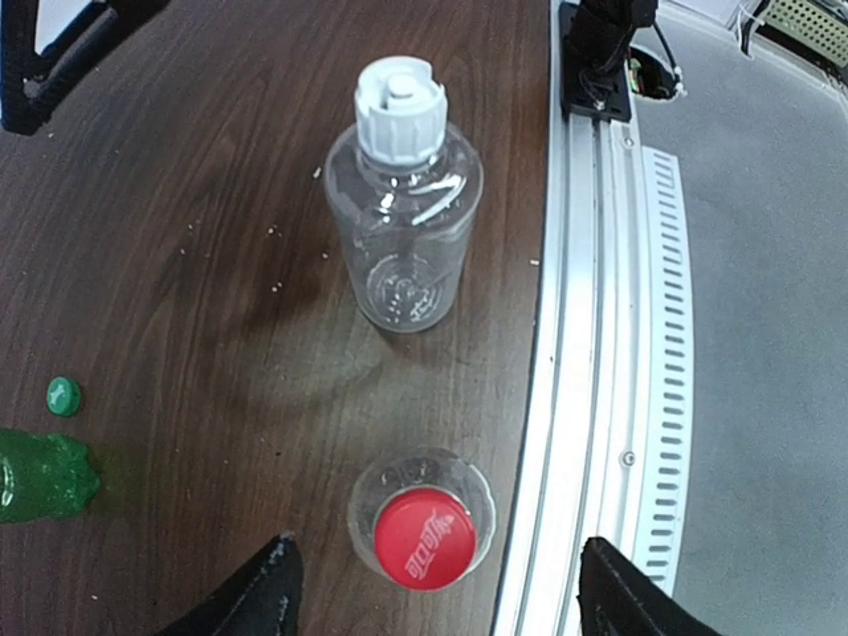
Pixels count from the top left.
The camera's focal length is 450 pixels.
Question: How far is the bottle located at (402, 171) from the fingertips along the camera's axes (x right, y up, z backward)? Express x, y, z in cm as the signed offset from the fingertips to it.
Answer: (-1.3, 11.1, -6.2)

